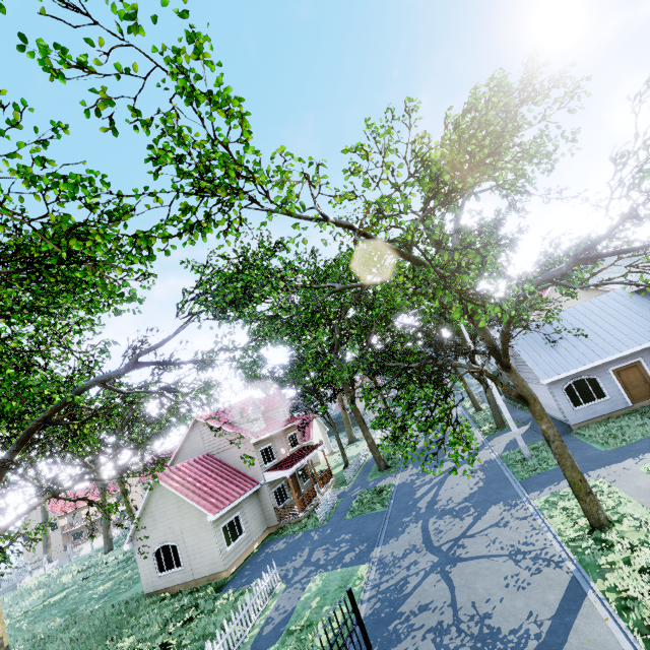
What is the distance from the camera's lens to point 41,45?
4.15m

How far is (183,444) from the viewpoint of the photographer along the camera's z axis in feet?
84.3

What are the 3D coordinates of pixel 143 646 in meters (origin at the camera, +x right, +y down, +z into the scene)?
(-7.68, 13.62, 13.77)

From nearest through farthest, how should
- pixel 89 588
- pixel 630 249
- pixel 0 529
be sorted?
pixel 630 249 → pixel 0 529 → pixel 89 588

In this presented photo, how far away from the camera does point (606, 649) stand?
6.87 metres

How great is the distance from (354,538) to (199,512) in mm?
9141

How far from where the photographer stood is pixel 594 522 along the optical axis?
33.9 feet

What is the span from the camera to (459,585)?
1047 cm

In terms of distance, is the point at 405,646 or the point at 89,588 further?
the point at 89,588

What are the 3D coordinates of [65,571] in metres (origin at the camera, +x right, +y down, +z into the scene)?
(-30.22, 28.68, 37.84)

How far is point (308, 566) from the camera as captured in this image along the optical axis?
1570 cm

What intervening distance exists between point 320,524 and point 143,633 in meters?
9.88

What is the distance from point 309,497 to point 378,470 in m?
6.90

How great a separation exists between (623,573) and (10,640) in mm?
32865

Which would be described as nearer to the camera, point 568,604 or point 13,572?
point 568,604

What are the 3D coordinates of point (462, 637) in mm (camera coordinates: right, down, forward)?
(3612, 8198, 8531)

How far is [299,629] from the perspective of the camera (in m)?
11.5

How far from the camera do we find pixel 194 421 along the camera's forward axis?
83.6 ft

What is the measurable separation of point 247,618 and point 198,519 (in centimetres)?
776

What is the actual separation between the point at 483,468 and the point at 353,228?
17.6 meters

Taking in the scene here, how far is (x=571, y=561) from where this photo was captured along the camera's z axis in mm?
9656

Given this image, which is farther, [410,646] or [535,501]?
[535,501]

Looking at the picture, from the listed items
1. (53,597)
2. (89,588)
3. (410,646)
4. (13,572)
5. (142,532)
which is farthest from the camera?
(13,572)
